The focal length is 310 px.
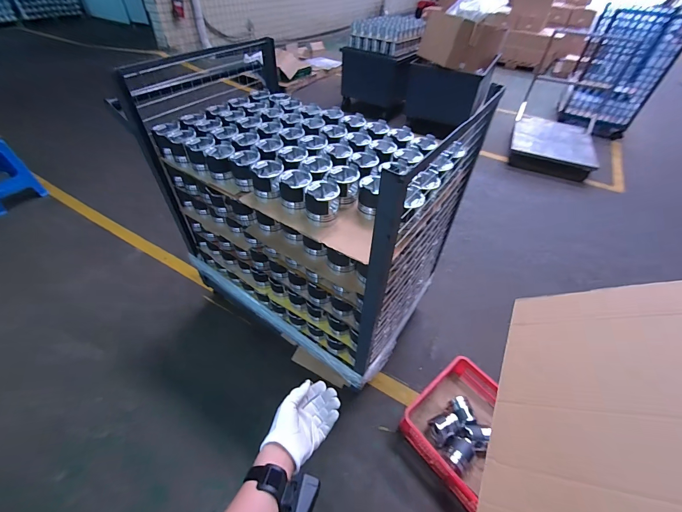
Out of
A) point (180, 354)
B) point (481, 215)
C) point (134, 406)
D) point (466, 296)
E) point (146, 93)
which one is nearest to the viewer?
point (146, 93)

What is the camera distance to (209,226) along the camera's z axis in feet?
4.257

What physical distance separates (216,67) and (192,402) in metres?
1.533

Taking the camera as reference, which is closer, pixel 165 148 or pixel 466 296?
pixel 165 148

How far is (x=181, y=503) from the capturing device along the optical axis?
4.252 ft

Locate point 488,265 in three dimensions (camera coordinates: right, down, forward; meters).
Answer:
(0.993, 0.062, 2.101)

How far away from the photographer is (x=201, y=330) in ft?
5.730

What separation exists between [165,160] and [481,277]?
6.300ft

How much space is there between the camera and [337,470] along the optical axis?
4.276 feet

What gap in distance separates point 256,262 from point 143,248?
134.1cm

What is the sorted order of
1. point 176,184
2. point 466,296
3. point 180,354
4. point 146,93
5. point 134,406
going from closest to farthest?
point 146,93 < point 176,184 < point 134,406 < point 180,354 < point 466,296

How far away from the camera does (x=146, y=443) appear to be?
1352 millimetres

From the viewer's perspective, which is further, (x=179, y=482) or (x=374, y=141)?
(x=179, y=482)

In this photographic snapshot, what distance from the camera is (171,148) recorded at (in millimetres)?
1127

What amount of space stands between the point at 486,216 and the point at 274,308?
172.8 centimetres

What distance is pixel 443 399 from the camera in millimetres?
1407

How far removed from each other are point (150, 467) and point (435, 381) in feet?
4.179

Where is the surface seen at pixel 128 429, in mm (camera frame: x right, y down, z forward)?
(-929, 760, 1364)

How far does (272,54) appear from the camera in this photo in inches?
54.54

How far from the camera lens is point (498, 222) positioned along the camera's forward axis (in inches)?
89.08

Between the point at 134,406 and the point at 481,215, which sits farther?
the point at 481,215

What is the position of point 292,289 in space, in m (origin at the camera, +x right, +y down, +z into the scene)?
(-0.187, 0.130, 1.206)

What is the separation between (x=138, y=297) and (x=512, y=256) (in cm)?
236.3
